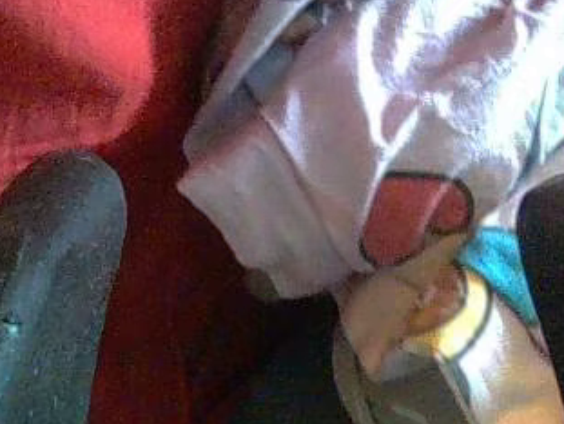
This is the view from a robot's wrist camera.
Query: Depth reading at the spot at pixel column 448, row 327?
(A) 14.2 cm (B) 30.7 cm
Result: (B)
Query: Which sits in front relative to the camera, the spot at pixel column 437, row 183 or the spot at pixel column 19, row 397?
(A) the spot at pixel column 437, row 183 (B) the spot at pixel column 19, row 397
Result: (B)
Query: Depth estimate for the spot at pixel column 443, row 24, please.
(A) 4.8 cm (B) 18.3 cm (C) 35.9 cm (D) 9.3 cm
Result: (C)
